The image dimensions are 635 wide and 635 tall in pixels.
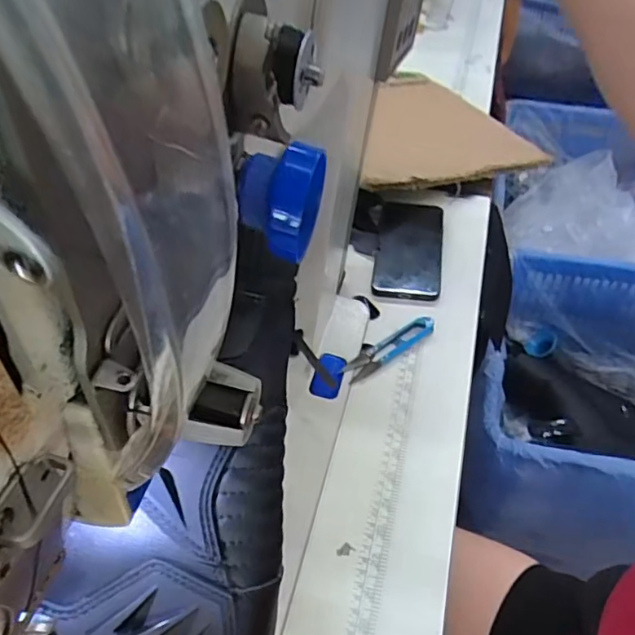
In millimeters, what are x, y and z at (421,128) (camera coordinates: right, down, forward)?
(191, -329, 1027)

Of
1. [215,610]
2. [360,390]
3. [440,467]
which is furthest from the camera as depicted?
[360,390]

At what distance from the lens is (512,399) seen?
3.299ft

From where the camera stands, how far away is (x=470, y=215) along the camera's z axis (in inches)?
30.07

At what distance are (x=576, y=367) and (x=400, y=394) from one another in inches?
29.82

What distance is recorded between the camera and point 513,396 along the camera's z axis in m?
1.006

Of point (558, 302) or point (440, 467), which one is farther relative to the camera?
point (558, 302)

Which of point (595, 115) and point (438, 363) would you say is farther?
point (595, 115)

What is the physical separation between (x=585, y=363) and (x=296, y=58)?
3.647 feet

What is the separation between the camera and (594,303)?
103.2 centimetres

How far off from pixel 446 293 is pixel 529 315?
0.536 meters

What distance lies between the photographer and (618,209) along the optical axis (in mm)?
1054

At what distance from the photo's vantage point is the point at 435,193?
774mm

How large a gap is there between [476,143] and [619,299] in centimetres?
40.0

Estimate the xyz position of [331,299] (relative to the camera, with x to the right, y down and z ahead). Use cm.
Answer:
(1.8, -1.7, 62.3)

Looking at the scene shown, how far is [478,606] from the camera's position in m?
0.569

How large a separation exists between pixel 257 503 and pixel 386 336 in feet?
1.239

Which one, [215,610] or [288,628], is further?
[288,628]

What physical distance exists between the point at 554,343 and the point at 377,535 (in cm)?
76.1

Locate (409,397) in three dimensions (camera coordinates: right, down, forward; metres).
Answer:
(0.091, 0.079, 0.532)

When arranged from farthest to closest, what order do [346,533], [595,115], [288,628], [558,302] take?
[595,115] > [558,302] > [346,533] > [288,628]

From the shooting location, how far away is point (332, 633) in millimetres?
380

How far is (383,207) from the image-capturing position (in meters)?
0.764
